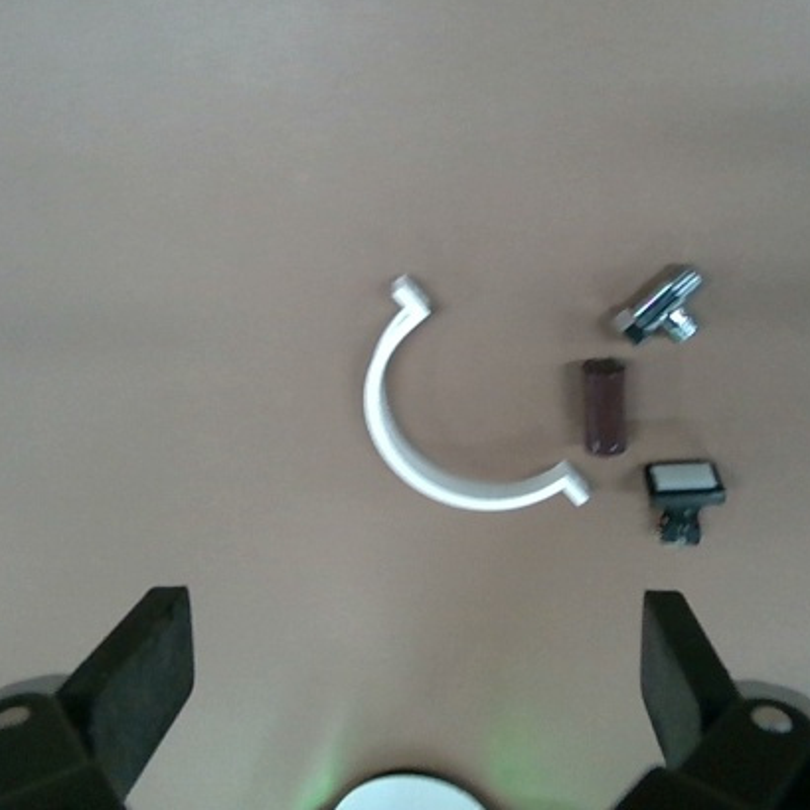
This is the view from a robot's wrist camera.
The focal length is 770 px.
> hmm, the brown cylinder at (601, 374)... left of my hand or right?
Right.
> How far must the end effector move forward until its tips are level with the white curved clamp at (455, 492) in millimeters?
About 372 mm.
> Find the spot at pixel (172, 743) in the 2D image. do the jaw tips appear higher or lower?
Higher.
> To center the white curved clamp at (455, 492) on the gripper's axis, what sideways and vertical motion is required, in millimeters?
3 mm to the right, 75 mm down.
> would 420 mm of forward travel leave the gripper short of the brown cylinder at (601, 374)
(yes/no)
No.
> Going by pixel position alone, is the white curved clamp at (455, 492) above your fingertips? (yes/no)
Yes.
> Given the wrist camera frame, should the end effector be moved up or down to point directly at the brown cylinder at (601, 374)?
Up.
